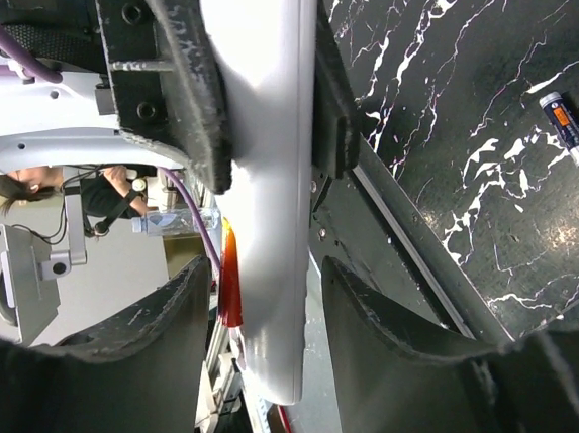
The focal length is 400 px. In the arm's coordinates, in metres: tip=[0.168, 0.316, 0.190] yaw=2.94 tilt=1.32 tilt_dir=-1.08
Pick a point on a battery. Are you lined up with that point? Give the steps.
Battery: at (553, 107)
Spot straight below the gripper: (568, 242)
Offset right in the picture ≈ 0.000 m
Offset up in the picture ≈ 0.073 m
Picture right, in the arm's axes = (cos(yaw), sin(yaw)) = (cos(2.94), sin(2.94)) = (-0.980, 0.200)
Picture up, in the arm's axes = (-sin(yaw), cos(yaw)) = (-0.200, -0.980)
Move = offset right × picture right + offset up × picture up = 0.000 × (-0.980, 0.200) + 0.073 × (-0.200, -0.980) = (-0.015, -0.072) m
Target = tip + move = (0.168, 0.316) + (-0.015, -0.072) = (0.153, 0.244) m
Distance to move = √((-0.015)² + (-0.072)²) = 0.074 m
Lined up (within 0.02 m)? 0.074 ≥ 0.02, so no
